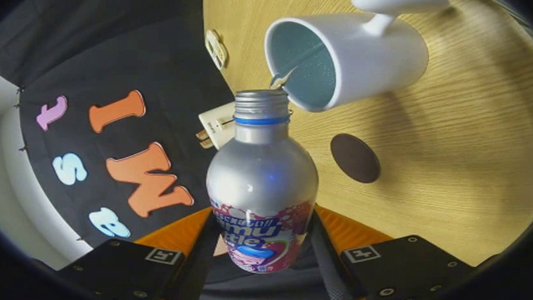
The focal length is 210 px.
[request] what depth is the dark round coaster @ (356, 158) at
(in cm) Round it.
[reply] Approximately 22 cm.
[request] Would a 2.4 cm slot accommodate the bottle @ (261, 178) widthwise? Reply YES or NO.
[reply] NO
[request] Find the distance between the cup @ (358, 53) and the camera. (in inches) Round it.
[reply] Somewhere near 3 in.
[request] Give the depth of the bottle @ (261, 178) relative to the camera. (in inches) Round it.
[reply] Somewhere near 4 in.
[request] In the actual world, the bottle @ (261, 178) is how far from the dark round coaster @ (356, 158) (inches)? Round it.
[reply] Roughly 7 in.
